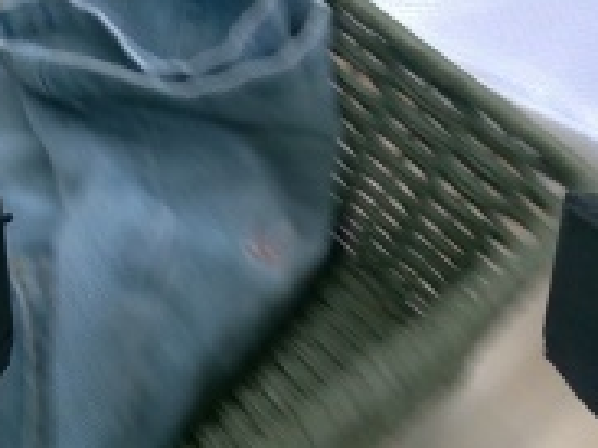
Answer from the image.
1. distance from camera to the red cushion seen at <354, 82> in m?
No red cushion in view, so I can't say.
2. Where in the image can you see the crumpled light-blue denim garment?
<171, 181>
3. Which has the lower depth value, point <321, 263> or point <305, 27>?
Closer: point <305, 27>
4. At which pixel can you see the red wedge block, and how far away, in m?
I don't see any red wedge block in this image.
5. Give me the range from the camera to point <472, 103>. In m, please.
About 0.219 metres from the camera.
